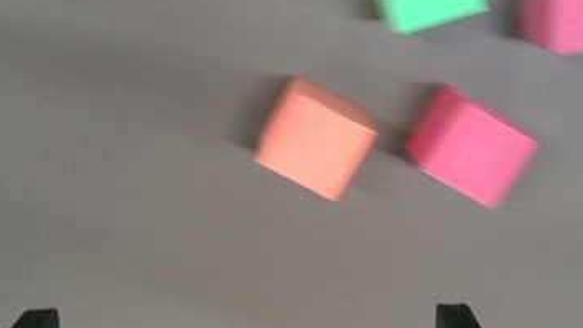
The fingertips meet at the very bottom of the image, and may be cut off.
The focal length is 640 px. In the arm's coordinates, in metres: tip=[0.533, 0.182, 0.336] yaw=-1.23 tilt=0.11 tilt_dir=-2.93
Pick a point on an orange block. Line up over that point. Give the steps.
Orange block: pixel (313, 139)
Going straight down, the gripper lands at: (278, 64)
Offset right in the image ~ 0.026 m
Offset up in the image ~ -0.044 m
Image right, in the arm's axes = (cos(yaw), sin(yaw)) = (cos(-1.23), sin(-1.23)) = (0.334, -0.942)
Image up, in the arm's axes = (-sin(yaw), cos(yaw)) = (0.942, 0.334)
Move = offset right * image right + offset up * image up = 0.026 * (0.334, -0.942) + (-0.044) * (0.942, 0.334) = (-0.033, -0.039) m
New position = tip + move = (0.533, 0.182) + (-0.033, -0.039) = (0.500, 0.143) m
Length of the move = sqrt((-0.033)**2 + (-0.039)**2) = 0.051 m
Lined up to begin with (within 0.02 m)? 0.051 >= 0.02, so no
